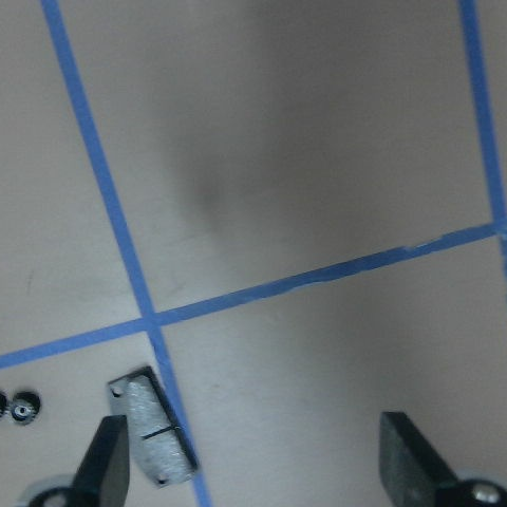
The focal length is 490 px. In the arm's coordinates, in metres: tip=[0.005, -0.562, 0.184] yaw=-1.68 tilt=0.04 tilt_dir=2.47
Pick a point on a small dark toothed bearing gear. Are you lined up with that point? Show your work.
Small dark toothed bearing gear: pixel (24, 406)
Where the gripper would land: (239, 302)
Offset right in the image: about -0.151 m
Offset up in the image: about -0.070 m
Image right, in the arm's axes = (cos(yaw), sin(yaw)) = (cos(-1.68), sin(-1.68)) = (-0.109, -0.994)
Image up, in the arm's axes = (-sin(yaw), cos(yaw)) = (0.994, -0.109)
Move = offset right * image right + offset up * image up = -0.151 * (-0.109, -0.994) + (-0.070) * (0.994, -0.109) = (-0.053, 0.158) m
Target = tip + move = (0.005, -0.562) + (-0.053, 0.158) = (-0.048, -0.404) m
Length of the move = sqrt((-0.053)^2 + 0.158^2) = 0.167 m
Lined up (within 0.02 m)? 0.167 >= 0.02, so no
